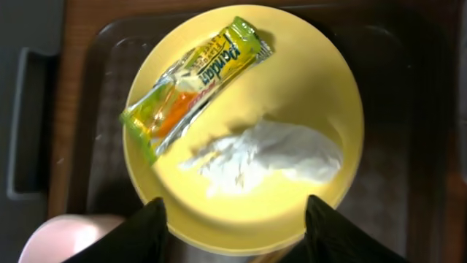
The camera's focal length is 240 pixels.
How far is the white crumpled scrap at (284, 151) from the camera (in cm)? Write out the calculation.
True size ≈ 11.9 cm
Opposite edges: (187, 164), (338, 145)
Size in the image = sqrt((338 - 187)^2 + (164 - 145)^2) = 152 px
Distance = focal length * true size / size in the image = 240 * 11.9 / 152 = 18.8 cm
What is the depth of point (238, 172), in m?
0.186
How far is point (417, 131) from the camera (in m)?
0.158
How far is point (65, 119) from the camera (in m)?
0.258
